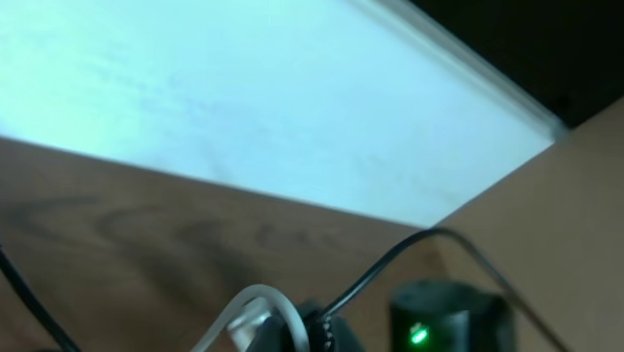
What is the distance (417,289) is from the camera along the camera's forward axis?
0.270 meters

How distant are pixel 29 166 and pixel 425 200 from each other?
75.2 cm

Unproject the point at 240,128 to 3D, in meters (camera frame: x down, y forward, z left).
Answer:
(-0.066, 0.605, 0.102)

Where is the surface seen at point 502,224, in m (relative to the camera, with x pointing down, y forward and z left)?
(0.109, 0.954, -0.429)

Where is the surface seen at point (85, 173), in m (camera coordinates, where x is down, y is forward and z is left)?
(-0.003, 0.544, 0.293)

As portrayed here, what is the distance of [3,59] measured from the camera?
42.5 centimetres

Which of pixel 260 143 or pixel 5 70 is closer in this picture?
pixel 5 70

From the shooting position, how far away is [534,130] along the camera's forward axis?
33.16 inches

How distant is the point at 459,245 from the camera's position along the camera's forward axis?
3.355ft

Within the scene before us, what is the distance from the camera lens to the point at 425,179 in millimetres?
883

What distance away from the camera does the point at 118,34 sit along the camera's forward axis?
0.440 metres

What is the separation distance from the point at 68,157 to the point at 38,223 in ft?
0.348

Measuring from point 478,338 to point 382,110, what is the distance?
0.477 m

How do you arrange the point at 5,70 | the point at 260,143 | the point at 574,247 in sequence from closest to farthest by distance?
the point at 5,70 < the point at 260,143 < the point at 574,247

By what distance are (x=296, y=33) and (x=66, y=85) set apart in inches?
10.46

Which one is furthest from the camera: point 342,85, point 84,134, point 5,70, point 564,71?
point 564,71

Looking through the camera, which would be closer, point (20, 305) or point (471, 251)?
point (20, 305)

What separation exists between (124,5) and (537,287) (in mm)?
890

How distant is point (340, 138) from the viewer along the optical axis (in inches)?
27.05

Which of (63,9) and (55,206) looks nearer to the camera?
(63,9)

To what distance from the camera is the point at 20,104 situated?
472 millimetres

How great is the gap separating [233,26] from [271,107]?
140 millimetres

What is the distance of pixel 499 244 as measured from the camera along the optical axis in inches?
37.44
